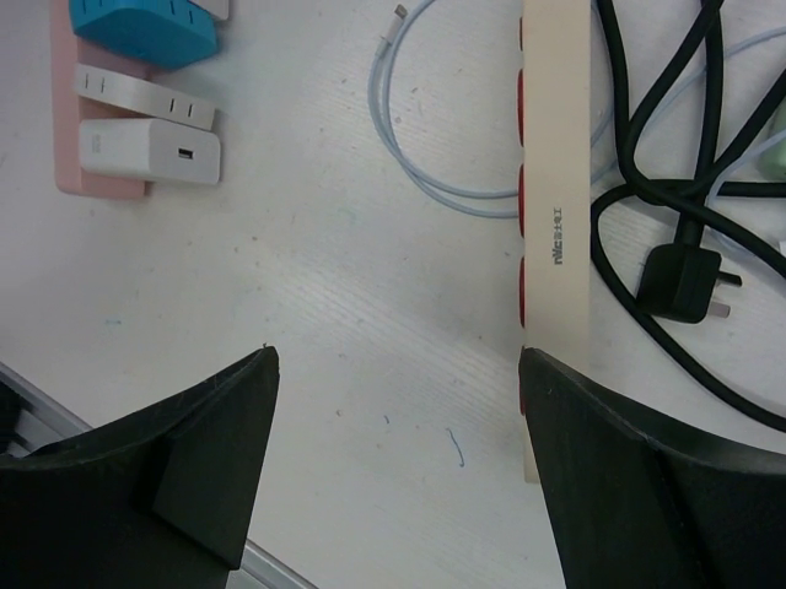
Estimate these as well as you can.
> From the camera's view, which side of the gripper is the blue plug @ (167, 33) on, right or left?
left
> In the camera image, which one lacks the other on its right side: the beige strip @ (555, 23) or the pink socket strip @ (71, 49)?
the beige strip
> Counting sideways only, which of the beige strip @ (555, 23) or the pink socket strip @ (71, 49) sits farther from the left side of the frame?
the beige strip
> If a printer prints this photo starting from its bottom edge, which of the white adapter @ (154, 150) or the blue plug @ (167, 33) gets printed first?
the white adapter
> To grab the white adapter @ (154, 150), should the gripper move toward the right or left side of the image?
left
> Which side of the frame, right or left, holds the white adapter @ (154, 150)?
left
